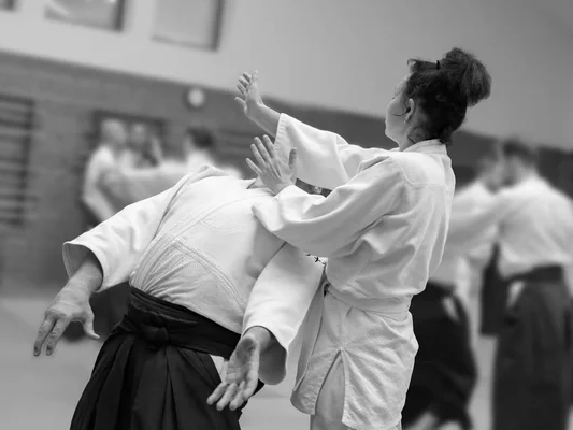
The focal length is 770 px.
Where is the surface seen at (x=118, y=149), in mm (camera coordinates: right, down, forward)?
(-977, -379, 4511)

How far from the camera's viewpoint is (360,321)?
1.40 m

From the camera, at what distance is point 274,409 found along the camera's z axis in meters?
2.69

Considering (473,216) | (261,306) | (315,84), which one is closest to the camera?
(261,306)

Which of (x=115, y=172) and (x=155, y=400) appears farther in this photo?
(x=115, y=172)

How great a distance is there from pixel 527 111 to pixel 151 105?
2.27 m

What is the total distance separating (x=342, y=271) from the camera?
4.49 feet

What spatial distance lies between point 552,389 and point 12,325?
9.23 feet

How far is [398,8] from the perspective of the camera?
4.09 m

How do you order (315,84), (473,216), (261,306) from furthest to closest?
(315,84)
(473,216)
(261,306)

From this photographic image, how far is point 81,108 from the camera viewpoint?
4.70 metres

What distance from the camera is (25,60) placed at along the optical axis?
4.41 meters

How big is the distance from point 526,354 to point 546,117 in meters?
2.08

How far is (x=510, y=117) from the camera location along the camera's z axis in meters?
4.55

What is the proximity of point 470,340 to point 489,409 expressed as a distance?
2.49 ft

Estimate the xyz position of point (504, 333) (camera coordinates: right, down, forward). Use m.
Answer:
(0.91, 0.50, 3.24)

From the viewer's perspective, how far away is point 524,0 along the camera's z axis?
4.58 meters

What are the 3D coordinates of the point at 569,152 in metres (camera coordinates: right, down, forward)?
(1.78, -0.40, 4.87)

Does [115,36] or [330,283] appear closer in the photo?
[330,283]

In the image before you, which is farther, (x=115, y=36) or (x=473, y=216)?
(x=115, y=36)

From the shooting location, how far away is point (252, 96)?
1.49m

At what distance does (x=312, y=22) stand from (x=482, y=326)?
1.93m

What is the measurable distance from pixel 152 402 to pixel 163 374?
49mm
